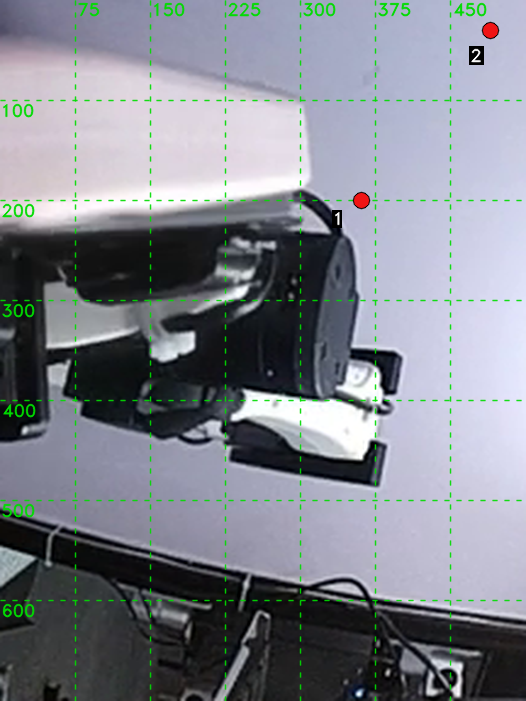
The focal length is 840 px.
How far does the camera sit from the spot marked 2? It's 0.724 m away.
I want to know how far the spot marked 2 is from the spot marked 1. Roughly 0.204 m.
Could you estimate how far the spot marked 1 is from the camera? I'd say 0.763 m.
